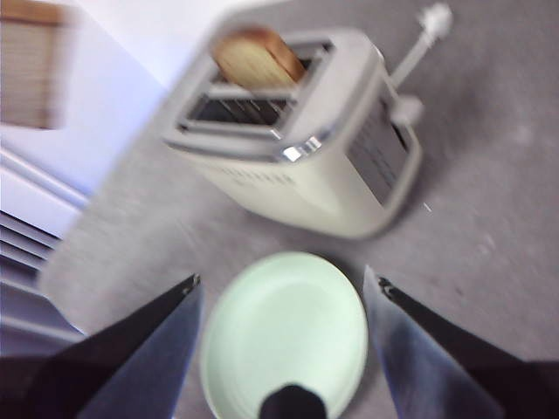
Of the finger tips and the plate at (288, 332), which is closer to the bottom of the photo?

the plate at (288, 332)

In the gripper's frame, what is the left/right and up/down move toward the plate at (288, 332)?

right: 3mm, then down: 207mm

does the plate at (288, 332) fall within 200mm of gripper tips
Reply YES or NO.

NO

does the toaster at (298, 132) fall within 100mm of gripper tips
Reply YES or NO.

NO

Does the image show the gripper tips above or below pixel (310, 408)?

above

